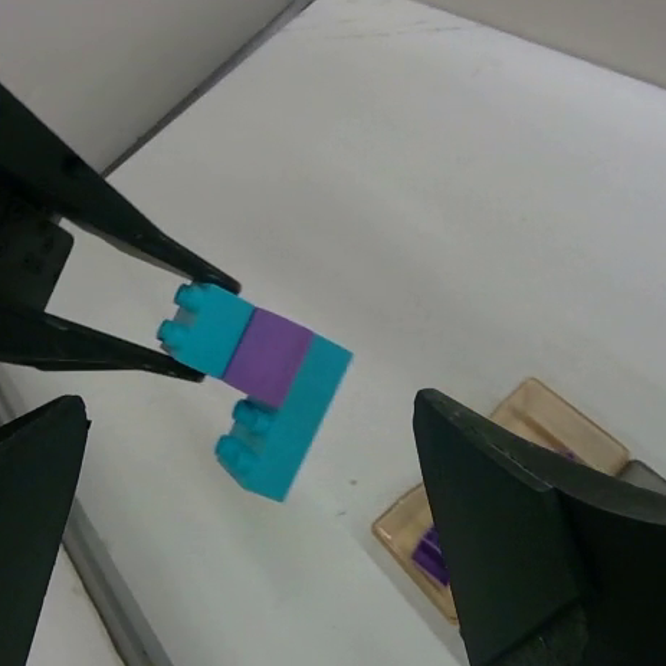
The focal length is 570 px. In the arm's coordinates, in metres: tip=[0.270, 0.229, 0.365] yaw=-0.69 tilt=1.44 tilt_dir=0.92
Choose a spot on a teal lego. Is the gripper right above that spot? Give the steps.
Teal lego: pixel (263, 449)
Going straight down, the gripper lands at: (398, 588)
Gap right in the image ≈ -0.017 m
Gap up in the image ≈ 0.013 m
Image right, in the arm's axes = (cos(yaw), sin(yaw)) = (cos(-0.69), sin(-0.69)) = (0.771, -0.637)
Image up, in the arm's axes = (-sin(yaw), cos(yaw)) = (0.637, 0.771)
Move = gap right × image right + gap up × image up = -0.017 × (0.771, -0.637) + 0.013 × (0.637, 0.771) = (-0.005, 0.021) m
New position = tip + move = (0.270, 0.229) + (-0.005, 0.021) = (0.265, 0.250) m
Distance to move = √((-0.005)² + 0.021²) = 0.022 m
Lined up (within 0.02 m)? 0.022 ≥ 0.02, so no
